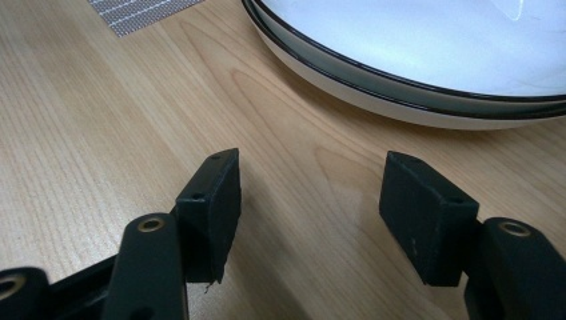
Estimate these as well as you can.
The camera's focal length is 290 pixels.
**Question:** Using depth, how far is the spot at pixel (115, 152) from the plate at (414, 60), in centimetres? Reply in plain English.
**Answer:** I get 13.8 centimeters.

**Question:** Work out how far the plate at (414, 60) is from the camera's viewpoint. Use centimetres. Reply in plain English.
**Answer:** I'd say 13.5 centimeters.

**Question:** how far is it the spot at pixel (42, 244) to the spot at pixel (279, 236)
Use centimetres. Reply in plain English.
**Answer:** Around 8.2 centimeters, point to point.

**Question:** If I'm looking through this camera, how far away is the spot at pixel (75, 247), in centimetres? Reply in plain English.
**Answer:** I'd estimate 9.9 centimeters.

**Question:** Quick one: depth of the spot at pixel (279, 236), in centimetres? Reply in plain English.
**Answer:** That's 10.3 centimeters.

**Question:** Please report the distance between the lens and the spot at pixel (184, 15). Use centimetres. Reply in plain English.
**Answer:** Close to 16.5 centimeters.

